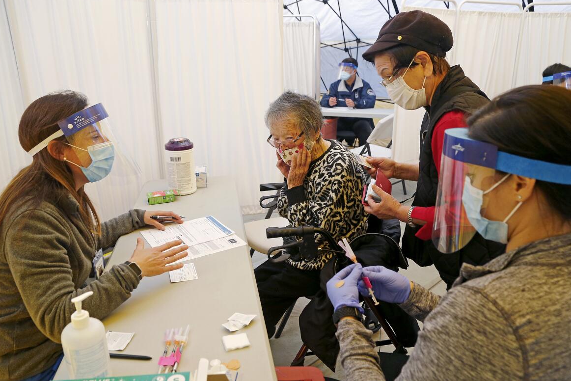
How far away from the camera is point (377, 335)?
2.42m

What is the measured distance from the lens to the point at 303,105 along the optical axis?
6.54 ft

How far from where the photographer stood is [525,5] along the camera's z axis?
6.66 meters

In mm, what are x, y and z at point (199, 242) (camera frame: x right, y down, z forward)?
(-371, 224, 1796)

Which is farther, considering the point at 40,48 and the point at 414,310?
the point at 40,48

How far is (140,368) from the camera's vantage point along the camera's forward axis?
1069mm

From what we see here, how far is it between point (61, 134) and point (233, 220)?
886mm

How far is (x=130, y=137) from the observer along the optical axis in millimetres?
3106

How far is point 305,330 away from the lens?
1.70m

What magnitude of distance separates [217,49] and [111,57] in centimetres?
75

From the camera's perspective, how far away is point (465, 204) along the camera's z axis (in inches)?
39.9

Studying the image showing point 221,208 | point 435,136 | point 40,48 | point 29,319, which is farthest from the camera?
point 40,48

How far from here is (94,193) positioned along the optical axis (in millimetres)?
3033

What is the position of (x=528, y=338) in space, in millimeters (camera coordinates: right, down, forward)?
(425, 258, 726)

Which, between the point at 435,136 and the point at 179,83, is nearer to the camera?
the point at 435,136

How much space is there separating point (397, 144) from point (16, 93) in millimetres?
3187

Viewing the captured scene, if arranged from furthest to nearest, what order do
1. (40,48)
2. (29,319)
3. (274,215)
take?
1. (274,215)
2. (40,48)
3. (29,319)

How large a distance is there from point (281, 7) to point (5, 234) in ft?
8.22

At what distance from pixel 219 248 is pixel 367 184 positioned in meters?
0.86

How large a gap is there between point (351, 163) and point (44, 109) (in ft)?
4.13

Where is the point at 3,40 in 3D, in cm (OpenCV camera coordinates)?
(-184, -98, 272)

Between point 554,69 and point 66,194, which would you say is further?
point 554,69

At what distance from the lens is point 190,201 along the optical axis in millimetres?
2315
